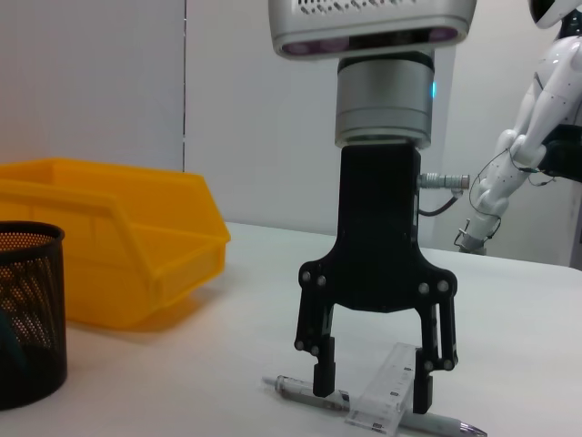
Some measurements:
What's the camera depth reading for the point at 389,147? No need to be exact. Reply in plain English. Looking through the camera, the point at 389,147 is about 0.30 m away.
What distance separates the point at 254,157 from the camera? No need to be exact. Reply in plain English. The z-distance from the camera to the point at 254,157 is 0.87 m.
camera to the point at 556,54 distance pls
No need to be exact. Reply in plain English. The point at 556,54 sits 1.78 m from the camera.
